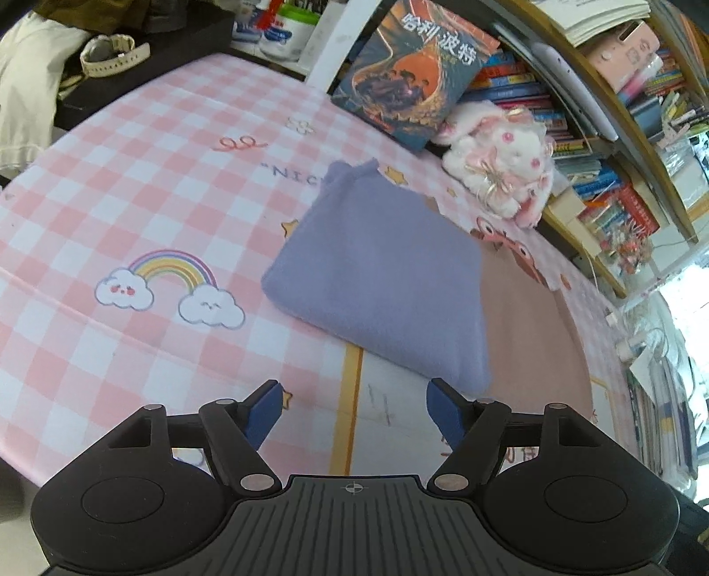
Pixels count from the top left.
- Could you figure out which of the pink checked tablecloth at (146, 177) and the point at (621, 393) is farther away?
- Comparing the pink checked tablecloth at (146, 177) with the point at (621, 393), the object at greater depth is the point at (621, 393).
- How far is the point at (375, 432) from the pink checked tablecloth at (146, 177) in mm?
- The segment joining the point at (375, 432) and the pink checked tablecloth at (146, 177) has a length of 274 mm.
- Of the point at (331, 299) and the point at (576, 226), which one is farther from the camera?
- When the point at (576, 226) and the point at (331, 299) are compared by camera distance, the farther is the point at (576, 226).
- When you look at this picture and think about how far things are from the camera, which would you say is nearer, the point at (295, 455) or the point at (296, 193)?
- Of the two, the point at (295, 455) and the point at (296, 193), the one nearest the camera is the point at (295, 455).
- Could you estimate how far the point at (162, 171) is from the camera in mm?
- From the viewpoint of this photo, the point at (162, 171) is 236 mm away.
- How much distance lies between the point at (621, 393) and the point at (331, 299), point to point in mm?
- Straight-line distance, the point at (621, 393) to the point at (331, 299): 617 mm.
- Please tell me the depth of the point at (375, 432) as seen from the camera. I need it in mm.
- The camera sees the point at (375, 432) at a depth of 216 mm.
